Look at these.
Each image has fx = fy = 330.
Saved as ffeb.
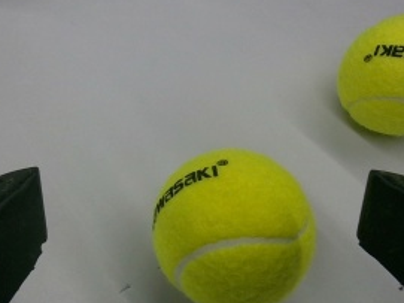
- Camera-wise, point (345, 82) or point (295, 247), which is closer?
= point (295, 247)
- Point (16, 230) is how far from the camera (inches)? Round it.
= 3
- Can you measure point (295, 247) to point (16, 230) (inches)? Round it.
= 3
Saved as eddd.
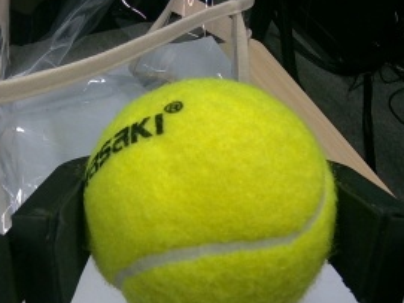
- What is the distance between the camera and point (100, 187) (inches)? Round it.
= 3
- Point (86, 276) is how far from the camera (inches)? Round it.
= 12
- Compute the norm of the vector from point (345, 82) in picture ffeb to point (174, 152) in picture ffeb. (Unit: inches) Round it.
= 4
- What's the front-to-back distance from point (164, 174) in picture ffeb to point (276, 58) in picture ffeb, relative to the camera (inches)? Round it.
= 2
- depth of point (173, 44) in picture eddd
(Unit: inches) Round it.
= 20
